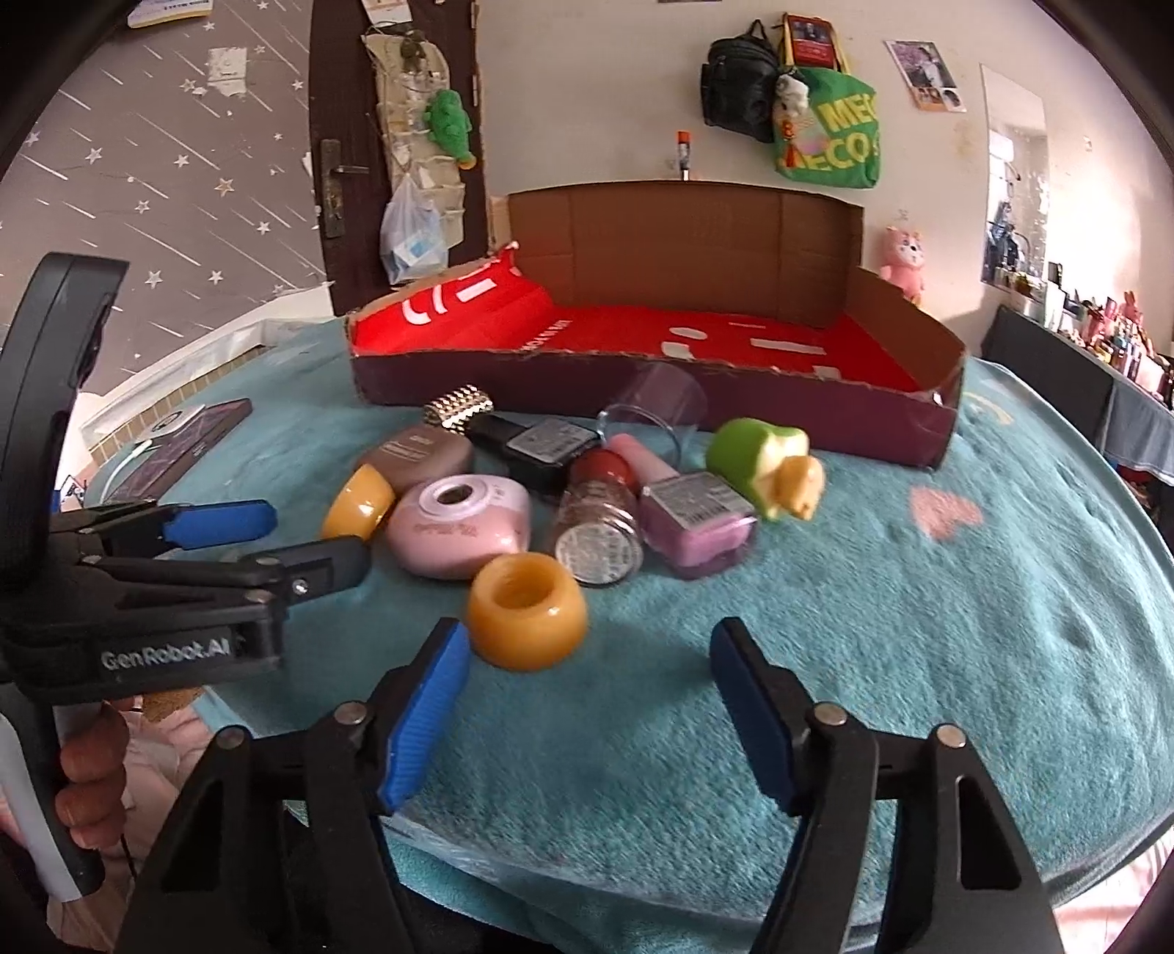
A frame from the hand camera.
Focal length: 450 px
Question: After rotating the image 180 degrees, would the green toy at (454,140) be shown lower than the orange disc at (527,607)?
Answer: Yes.

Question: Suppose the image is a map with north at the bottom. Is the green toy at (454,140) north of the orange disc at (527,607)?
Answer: No.

